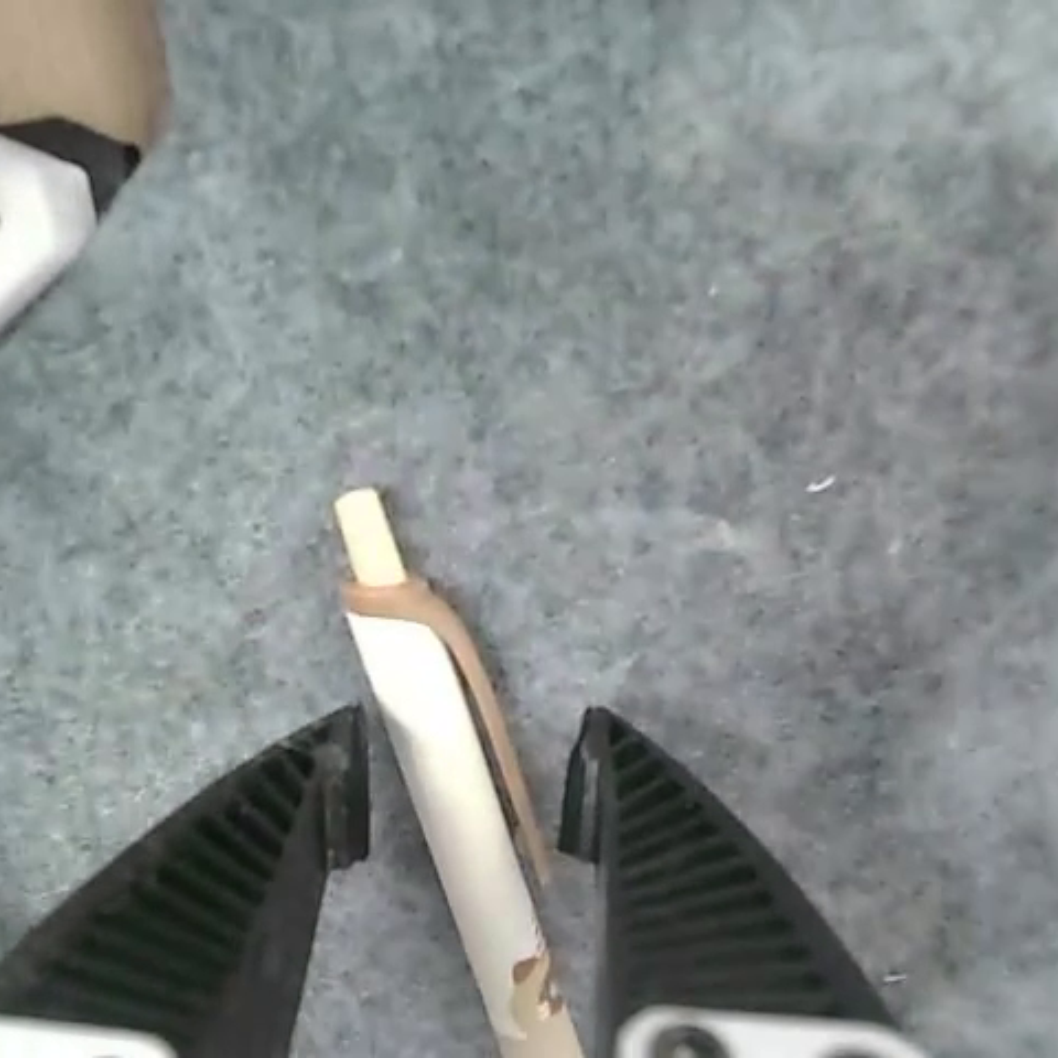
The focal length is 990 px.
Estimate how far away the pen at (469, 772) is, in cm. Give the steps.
Physical size ≈ 1.6 cm
Opposite edges: (408, 794), (516, 756)
Size in the image = √((516 − 408)² + (794 − 756)²) = 114 px
Depth = focal length × physical size ÷ size in the image = 990 × 1.6 ÷ 114 = 13.9 cm
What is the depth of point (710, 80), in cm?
10.9
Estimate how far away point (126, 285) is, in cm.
11.4
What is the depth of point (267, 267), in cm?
11.4
